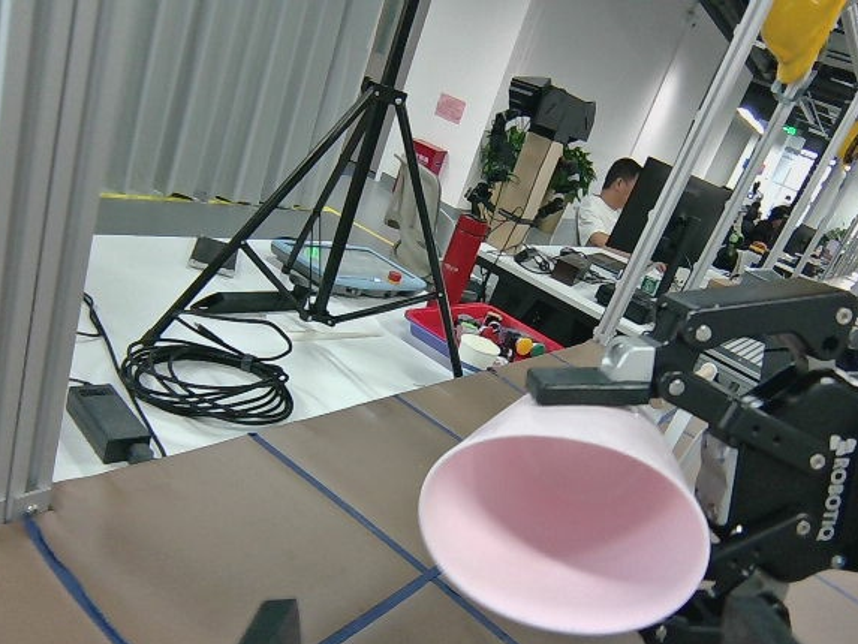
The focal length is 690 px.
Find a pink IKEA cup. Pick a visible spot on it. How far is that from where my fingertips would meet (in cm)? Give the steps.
Where the fingertips would meet: pixel (518, 611), depth ≈ 16.0 cm
Pink IKEA cup: pixel (559, 517), depth ≈ 25.4 cm
Forward = object depth − fingertip depth = 25.4 − 16.0 = 9.4 cm
Right of the fingertips ≈ 2.2 cm
Down from the fingertips ≈ -0.1 cm
Straight-line distance = √(forward² + right² + down²) = √(9.4² + 2.2² + (-0.1)²) = 9.7 cm
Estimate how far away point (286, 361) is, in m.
1.051
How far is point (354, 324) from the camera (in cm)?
128.6
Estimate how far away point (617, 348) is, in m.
0.252
